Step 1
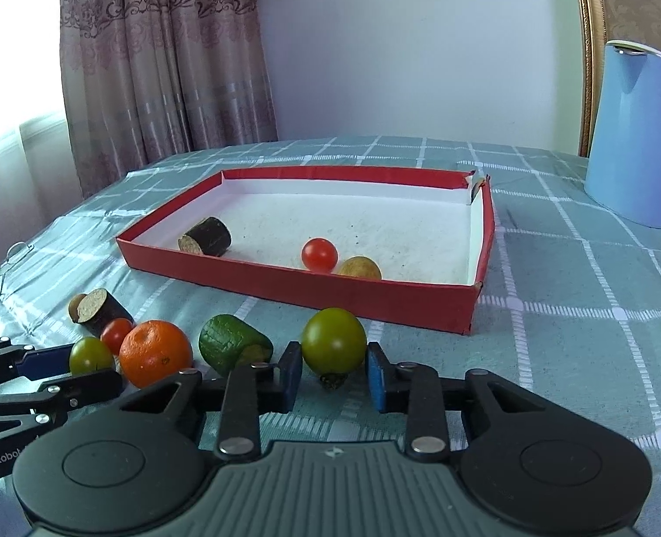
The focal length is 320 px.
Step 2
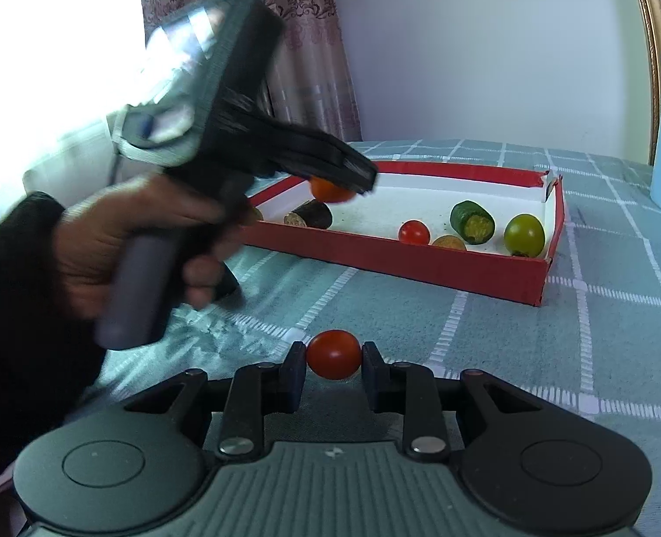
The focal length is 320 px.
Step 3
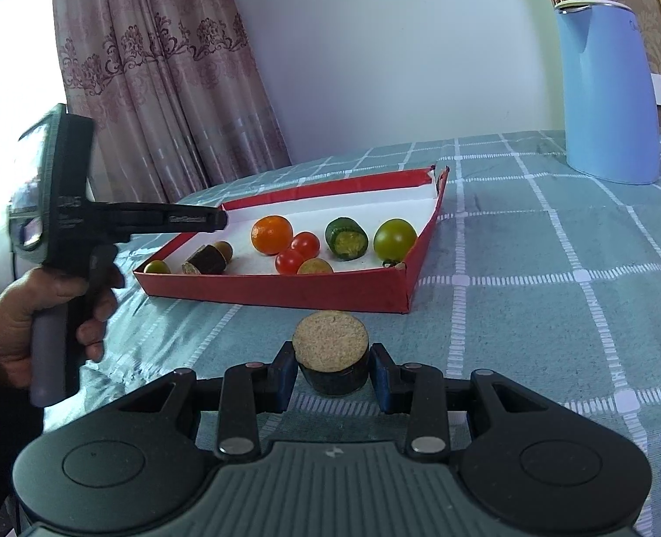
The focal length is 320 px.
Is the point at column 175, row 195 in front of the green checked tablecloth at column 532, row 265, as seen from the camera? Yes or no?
no
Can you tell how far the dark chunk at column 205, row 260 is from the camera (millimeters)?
307
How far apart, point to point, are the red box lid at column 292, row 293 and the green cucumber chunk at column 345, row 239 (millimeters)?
71
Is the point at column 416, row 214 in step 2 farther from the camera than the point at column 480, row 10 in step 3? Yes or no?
no
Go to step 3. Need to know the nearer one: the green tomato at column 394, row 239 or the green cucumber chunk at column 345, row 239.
green tomato
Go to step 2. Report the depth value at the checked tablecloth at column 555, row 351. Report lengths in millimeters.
150
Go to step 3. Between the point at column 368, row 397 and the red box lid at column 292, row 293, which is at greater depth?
red box lid at column 292, row 293
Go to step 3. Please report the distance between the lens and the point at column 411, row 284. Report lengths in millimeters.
209
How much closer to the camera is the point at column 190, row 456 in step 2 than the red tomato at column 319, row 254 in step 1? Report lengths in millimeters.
181
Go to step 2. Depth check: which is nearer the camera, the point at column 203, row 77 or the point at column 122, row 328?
point at column 203, row 77
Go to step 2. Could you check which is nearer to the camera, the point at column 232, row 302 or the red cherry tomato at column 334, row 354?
red cherry tomato at column 334, row 354
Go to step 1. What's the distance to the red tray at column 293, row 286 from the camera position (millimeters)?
202
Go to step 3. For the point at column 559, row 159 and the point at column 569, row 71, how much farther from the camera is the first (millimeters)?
90
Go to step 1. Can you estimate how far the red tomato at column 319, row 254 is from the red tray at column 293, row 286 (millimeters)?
39
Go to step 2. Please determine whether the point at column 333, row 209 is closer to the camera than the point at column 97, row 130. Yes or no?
yes
